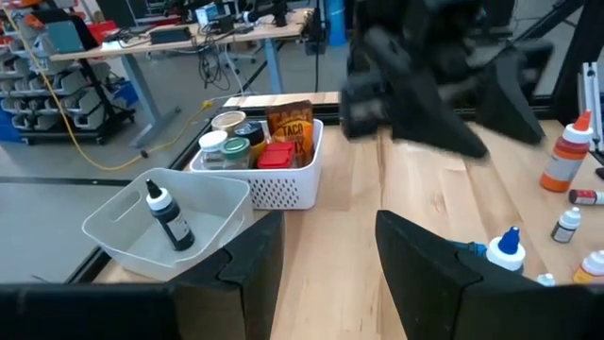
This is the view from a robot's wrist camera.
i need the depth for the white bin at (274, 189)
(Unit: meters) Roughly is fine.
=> around 0.45 meters
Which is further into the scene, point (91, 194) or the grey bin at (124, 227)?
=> point (91, 194)
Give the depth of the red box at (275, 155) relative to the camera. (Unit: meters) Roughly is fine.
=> around 0.45 meters
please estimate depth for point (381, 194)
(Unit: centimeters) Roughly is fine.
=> around 48 centimeters
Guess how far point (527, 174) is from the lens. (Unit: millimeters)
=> around 474 millimeters
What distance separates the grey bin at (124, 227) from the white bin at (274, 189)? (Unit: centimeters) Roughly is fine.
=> around 22 centimeters
